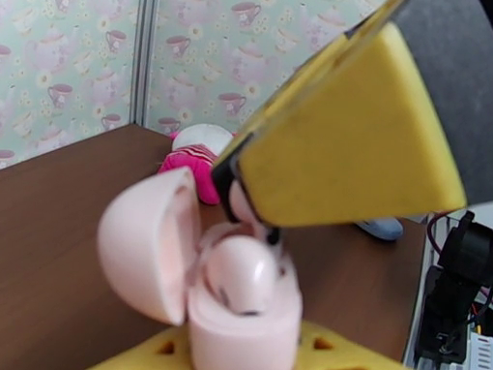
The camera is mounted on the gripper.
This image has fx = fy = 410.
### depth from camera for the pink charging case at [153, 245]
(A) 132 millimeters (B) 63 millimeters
(B) 63 millimeters

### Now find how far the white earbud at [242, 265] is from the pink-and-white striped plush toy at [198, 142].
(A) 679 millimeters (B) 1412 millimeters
(A) 679 millimeters

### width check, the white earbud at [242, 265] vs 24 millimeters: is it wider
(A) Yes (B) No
(B) No

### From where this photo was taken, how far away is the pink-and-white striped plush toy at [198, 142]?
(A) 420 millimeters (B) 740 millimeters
(B) 740 millimeters

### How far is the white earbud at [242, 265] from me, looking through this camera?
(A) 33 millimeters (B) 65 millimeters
(B) 65 millimeters

